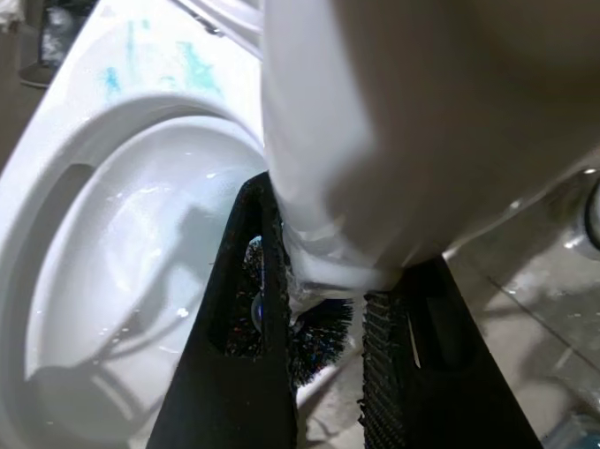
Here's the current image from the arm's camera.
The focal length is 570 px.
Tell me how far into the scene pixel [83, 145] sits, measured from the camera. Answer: About 544 mm from the camera.
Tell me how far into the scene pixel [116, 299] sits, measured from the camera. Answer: About 639 mm from the camera.
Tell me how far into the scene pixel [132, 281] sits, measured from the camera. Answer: About 646 mm from the camera.
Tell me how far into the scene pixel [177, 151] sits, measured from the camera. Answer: About 594 mm from the camera.
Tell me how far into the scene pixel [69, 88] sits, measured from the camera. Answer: About 532 mm from the camera.
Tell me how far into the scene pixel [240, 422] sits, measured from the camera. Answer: About 74 mm from the camera.
